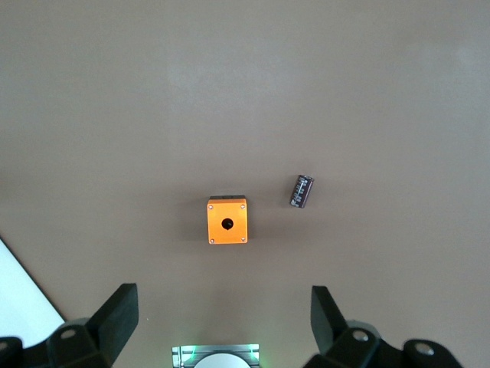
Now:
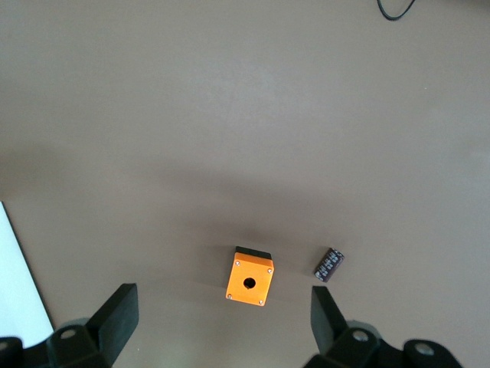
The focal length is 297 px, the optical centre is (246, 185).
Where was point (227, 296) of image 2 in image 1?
[210, 241]
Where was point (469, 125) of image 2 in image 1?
[397, 19]
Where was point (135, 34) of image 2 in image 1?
[55, 17]
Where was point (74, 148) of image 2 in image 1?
[32, 143]
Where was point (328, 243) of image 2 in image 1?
[295, 171]
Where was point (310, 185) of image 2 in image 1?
[262, 119]
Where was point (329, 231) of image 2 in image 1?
[293, 158]
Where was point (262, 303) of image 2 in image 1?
[245, 240]
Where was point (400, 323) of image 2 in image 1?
[385, 230]
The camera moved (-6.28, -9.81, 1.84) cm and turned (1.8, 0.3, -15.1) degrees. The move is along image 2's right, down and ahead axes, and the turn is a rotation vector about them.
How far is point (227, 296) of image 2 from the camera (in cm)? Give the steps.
Match in image 1: (210, 241)
Lens distortion: small
Without the rotation = (210, 241) rotated by (-1.8, -0.3, 15.1) degrees = (194, 239)
Disparity in y = 239 - 296 = -57 px
Pixels from centre = 239 - 185 = 54 px
Depth = (focal length * move down - pixels from centre * move ahead) / disparity = (297 * (-9.81) - 54 * 1.84) / (-57) = (-2913.57 - 99.36) / (-57) = -3012.93 / (-57) = 52.9 cm
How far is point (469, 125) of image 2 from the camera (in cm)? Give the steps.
Match in image 1: (397, 19)
Lens distortion: small
Without the rotation = (397, 19) rotated by (-1.8, -0.3, 15.1) degrees = (429, 75)
Disparity in y = 75 - 125 = -50 px
Pixels from centre = 75 - 185 = -110 px
Depth = (focal length * move down - pixels from centre * move ahead) / disparity = (297 * (-9.81) - (-110) * 1.84) / (-50) = (-2913.57 - (-202.4)) / (-50) = -2711.17 / (-50) = 54.2 cm
